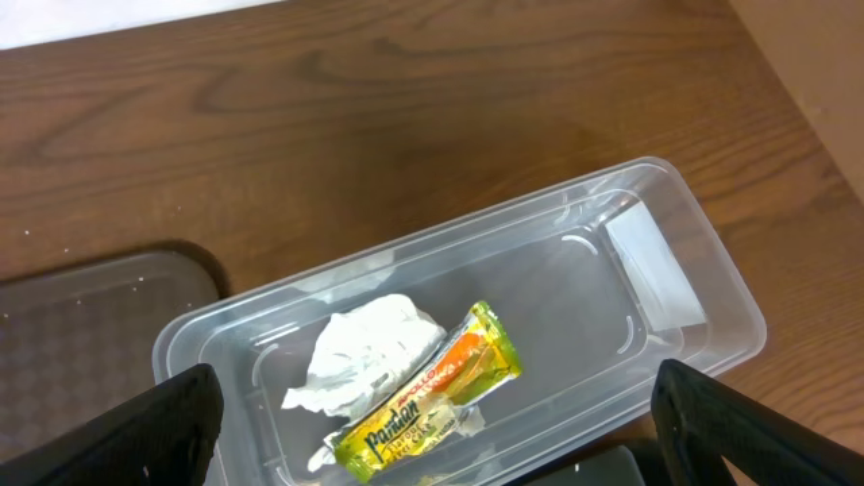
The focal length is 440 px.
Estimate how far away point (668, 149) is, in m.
0.40
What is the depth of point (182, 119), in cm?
36.0
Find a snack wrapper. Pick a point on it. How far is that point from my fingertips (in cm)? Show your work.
Where the fingertips would meet: pixel (427, 402), depth ≈ 9.5 cm
Snack wrapper: pixel (473, 365), depth ≈ 28.1 cm
Forward = object depth - fingertip depth = 28.1 - 9.5 = 18.6 cm
Right of the fingertips ≈ 2.9 cm
Down from the fingertips ≈ 4.5 cm
Straight-line distance = sqrt(forward^2 + right^2 + down^2) = sqrt(18.6^2 + 2.9^2 + 4.5^2) = 19.4 cm
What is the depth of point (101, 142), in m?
0.35
